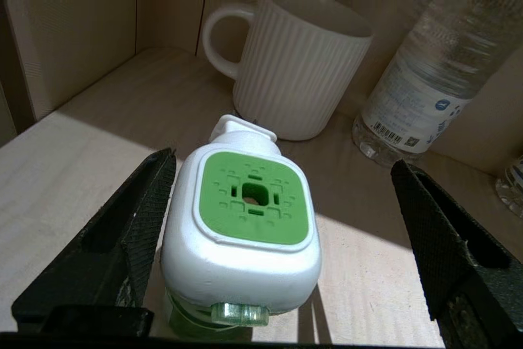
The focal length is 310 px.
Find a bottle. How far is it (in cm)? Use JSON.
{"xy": [467, 33], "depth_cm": 20.8}
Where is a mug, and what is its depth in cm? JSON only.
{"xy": [310, 35], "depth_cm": 20.8}
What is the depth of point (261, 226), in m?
0.092
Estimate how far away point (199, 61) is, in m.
0.328
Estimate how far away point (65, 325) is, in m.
0.056
